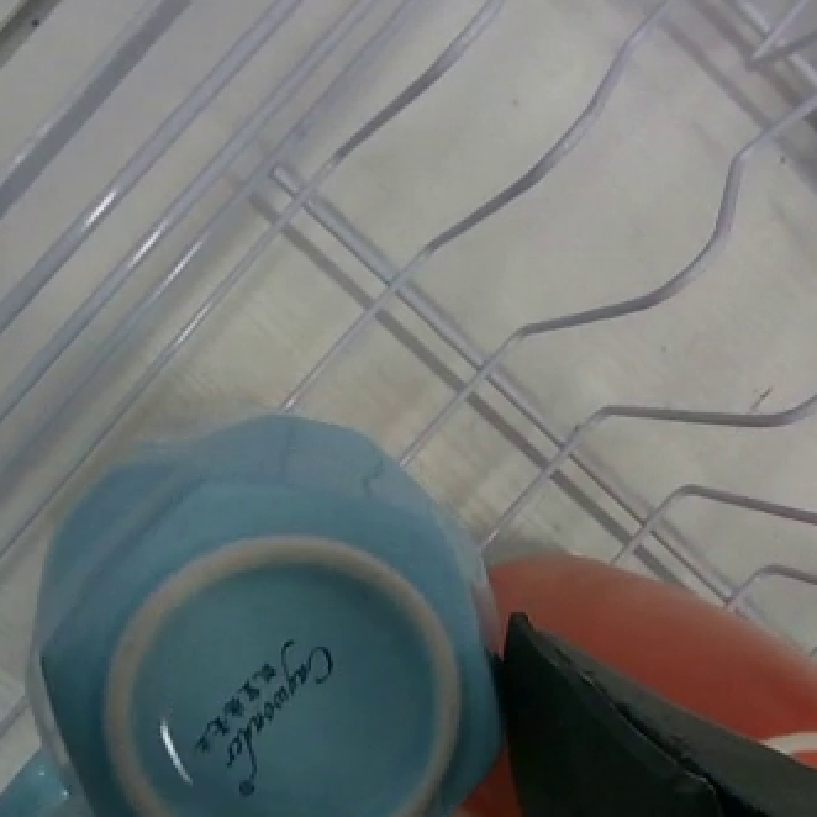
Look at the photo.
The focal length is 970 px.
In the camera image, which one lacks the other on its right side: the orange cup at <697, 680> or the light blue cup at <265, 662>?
the orange cup

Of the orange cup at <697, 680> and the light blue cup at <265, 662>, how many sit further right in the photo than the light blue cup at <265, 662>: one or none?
one

